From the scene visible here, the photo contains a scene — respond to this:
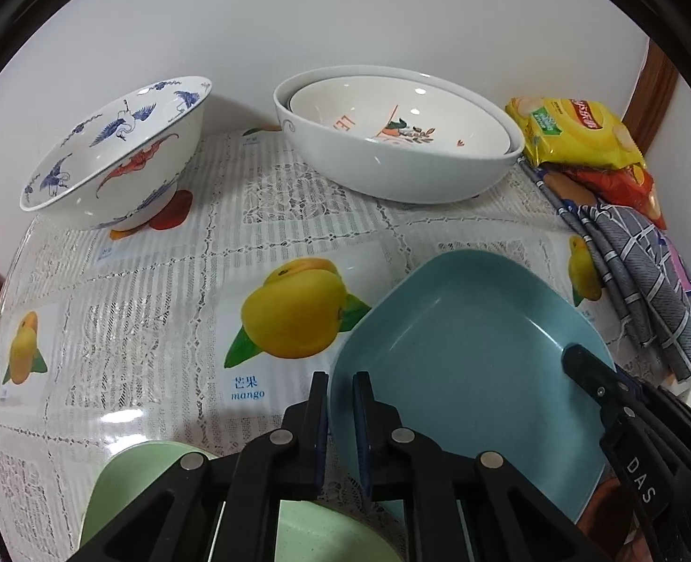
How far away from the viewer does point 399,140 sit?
242mm

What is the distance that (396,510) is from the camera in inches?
3.53

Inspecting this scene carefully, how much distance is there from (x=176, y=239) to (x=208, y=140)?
0.149m

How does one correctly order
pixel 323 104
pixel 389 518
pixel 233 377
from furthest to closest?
1. pixel 323 104
2. pixel 233 377
3. pixel 389 518

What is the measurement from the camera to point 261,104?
0.855ft

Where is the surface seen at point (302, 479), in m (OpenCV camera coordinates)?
(-0.011, 0.051, 0.061)

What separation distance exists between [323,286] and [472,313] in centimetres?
8.6

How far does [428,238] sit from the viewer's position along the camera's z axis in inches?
7.45

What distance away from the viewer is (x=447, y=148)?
0.242 metres

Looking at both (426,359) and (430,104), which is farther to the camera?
(430,104)

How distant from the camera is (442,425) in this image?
123mm

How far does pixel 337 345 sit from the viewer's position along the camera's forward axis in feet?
0.478

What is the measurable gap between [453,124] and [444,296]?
19.4 cm

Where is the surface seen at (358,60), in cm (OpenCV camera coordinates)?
(1.5, -23.6, 24.2)

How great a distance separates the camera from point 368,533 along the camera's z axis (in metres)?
0.072

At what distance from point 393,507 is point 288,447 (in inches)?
2.47

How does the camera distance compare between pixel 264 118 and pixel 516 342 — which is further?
pixel 264 118
